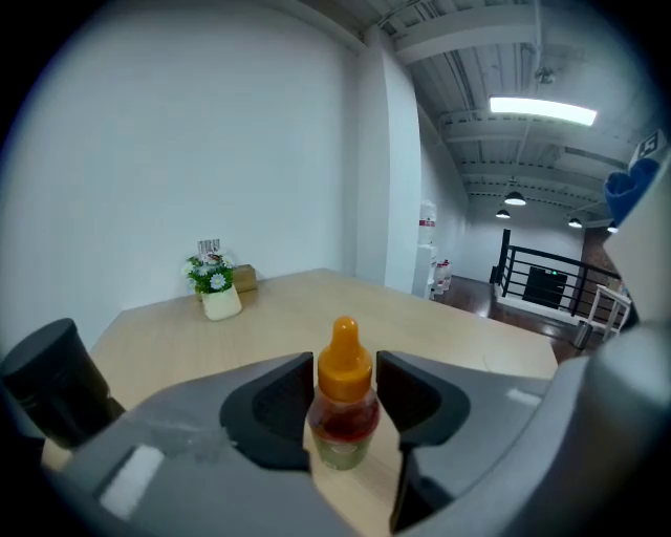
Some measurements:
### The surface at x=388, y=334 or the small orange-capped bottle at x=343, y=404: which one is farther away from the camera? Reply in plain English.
Comparing the surface at x=388, y=334 with the small orange-capped bottle at x=343, y=404, the object at greater depth is the surface at x=388, y=334.

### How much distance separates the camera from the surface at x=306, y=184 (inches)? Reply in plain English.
Measured from the camera, the surface at x=306, y=184 is 29.6 in away.

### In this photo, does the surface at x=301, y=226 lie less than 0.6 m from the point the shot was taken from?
no

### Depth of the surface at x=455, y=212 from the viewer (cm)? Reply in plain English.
Seen from the camera, the surface at x=455, y=212 lies at a depth of 298.1 cm.

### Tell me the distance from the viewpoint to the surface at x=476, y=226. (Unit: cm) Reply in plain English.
The estimated depth of the surface at x=476, y=226 from the camera is 326.7 cm.

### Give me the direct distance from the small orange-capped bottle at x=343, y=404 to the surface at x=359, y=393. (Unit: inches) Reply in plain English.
From the small orange-capped bottle at x=343, y=404 to the surface at x=359, y=393 it is 0.5 in.

